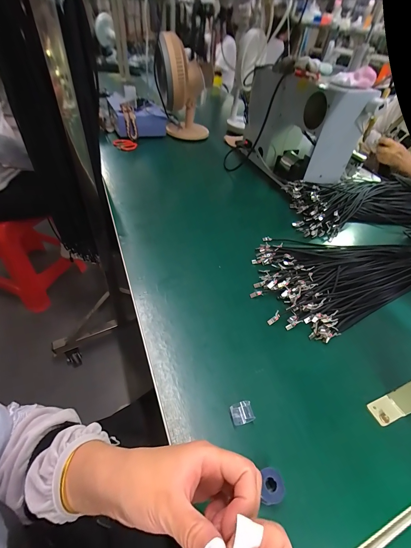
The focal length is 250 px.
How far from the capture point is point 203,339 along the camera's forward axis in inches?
16.11

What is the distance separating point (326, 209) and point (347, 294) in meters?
0.289

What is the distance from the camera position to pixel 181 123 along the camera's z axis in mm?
1120

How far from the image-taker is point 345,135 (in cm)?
67.5

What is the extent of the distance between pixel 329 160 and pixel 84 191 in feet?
2.841

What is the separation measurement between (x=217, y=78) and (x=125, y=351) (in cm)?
220.8

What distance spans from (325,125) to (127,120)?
697mm

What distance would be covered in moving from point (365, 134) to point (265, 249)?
600mm

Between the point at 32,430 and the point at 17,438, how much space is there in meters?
0.016

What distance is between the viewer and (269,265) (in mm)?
538

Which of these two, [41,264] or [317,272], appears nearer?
[317,272]

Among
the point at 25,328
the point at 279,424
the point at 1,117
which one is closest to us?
the point at 279,424

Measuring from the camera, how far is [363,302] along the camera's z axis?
48.6 cm

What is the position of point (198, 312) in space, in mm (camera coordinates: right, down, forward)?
(-13, 69, 442)

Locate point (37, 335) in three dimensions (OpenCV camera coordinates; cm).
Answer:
(-89.3, 32.6, 130.8)

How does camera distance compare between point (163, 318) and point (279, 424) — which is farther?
point (163, 318)

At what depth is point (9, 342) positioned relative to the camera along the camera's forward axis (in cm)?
128.3

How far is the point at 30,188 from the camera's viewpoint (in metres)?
0.911

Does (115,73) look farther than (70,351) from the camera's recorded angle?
Yes

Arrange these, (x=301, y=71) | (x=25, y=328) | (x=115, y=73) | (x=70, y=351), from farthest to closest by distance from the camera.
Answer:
(x=115, y=73) > (x=25, y=328) > (x=70, y=351) > (x=301, y=71)

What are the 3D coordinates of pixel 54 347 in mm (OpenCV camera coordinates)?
(-600, 294, 982)

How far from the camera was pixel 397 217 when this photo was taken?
732 millimetres

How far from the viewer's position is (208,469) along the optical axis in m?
0.186
